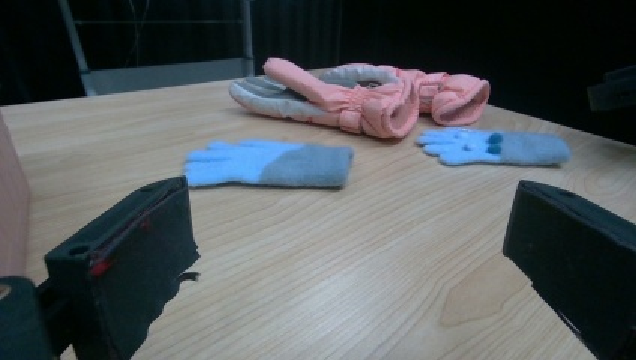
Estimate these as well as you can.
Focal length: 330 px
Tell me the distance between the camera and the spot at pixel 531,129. The spot at pixel 531,129 sits about 390 mm away.
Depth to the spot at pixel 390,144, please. That's 330 mm.
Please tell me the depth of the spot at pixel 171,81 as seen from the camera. Its depth is about 1545 mm.
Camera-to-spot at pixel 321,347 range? 140 mm, roughly.
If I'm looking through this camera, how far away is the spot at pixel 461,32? I'd estimate 850 mm.
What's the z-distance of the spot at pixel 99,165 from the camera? Looks like 266 mm.
